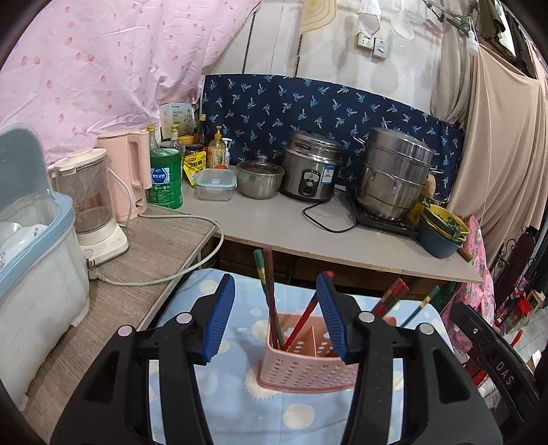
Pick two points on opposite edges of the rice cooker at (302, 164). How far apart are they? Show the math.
True span ≈ 22.6 cm
Edge pixels: (282, 159), (337, 175)
Span in pixels = √((337 - 282)² + (175 - 159)²) = 57 px
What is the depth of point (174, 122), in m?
0.797
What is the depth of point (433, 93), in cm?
78.5
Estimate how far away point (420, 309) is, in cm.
23.3
